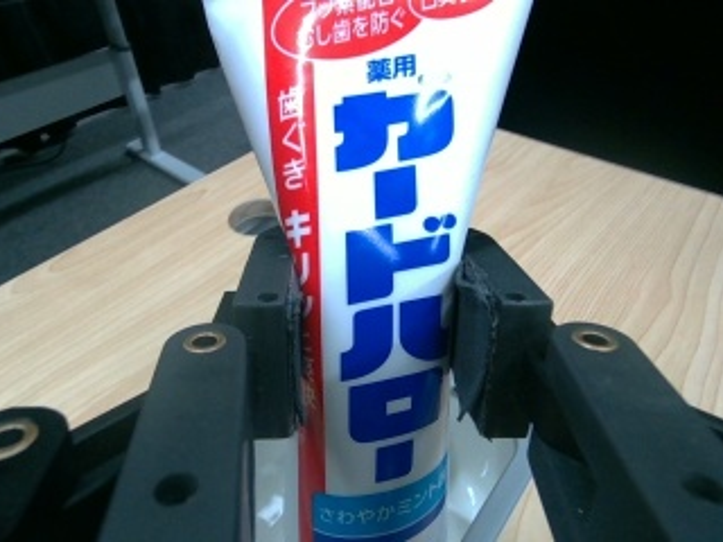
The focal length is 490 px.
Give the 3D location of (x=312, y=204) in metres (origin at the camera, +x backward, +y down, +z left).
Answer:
(-0.084, -0.011, 0.009)

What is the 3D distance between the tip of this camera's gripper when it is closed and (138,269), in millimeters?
282

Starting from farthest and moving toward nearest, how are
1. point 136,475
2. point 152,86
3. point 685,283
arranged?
point 152,86 > point 685,283 > point 136,475

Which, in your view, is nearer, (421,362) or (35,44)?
(421,362)

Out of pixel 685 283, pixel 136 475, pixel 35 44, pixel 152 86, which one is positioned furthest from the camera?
pixel 152 86

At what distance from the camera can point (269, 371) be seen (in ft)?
0.265

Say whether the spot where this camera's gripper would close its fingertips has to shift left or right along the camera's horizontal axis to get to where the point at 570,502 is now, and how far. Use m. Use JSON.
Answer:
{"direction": "right", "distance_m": 0.025}

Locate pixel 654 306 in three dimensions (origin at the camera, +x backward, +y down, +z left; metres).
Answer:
(-0.321, 0.022, -0.185)

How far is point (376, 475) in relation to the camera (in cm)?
10.1

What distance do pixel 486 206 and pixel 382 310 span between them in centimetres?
32.8

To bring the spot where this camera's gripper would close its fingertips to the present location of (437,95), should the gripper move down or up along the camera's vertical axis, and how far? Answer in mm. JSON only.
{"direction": "up", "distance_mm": 35}

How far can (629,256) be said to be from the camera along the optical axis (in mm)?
356

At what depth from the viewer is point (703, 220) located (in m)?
0.388

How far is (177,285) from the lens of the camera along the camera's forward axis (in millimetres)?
330

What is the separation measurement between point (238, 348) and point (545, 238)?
1.105ft

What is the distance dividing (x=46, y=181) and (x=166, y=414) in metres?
1.795

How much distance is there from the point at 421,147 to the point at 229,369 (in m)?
0.048

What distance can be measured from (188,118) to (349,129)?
196.0 centimetres

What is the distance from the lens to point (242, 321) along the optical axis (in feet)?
0.258

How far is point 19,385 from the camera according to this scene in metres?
0.268

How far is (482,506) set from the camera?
0.219 metres

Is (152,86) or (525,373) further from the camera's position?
(152,86)

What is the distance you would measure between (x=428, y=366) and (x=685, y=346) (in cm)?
26.7

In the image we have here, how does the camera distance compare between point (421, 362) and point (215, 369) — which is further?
point (421, 362)

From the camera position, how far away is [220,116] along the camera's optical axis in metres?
1.848

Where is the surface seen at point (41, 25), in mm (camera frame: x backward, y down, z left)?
(-1296, -683, 890)

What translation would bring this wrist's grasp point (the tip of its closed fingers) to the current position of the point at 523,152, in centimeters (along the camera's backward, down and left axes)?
(-35.0, -11.7, -14.5)
